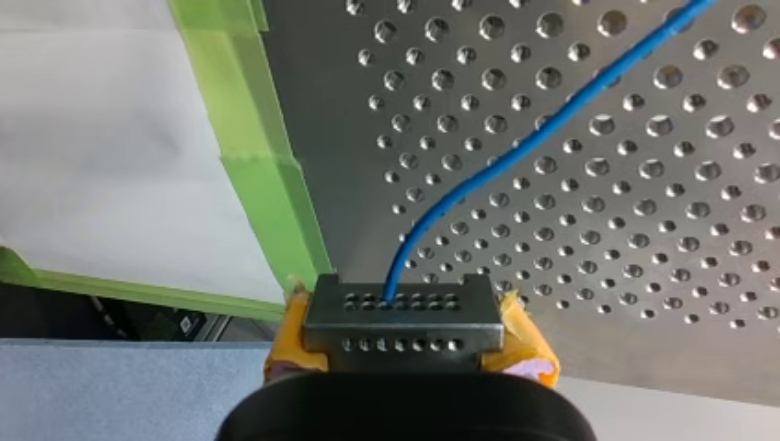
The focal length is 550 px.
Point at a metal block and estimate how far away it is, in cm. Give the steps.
Location: (429, 333)
Edges: (306, 323), (501, 323)
Size in the image = 501 − 306 = 195 px
Real size ≈ 3.9 cm
Distance = focal length × real size ÷ size in the image = 550 × 3.9 ÷ 195 = 11.0 cm
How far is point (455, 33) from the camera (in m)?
0.207
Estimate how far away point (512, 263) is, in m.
0.283
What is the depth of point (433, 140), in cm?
24.6
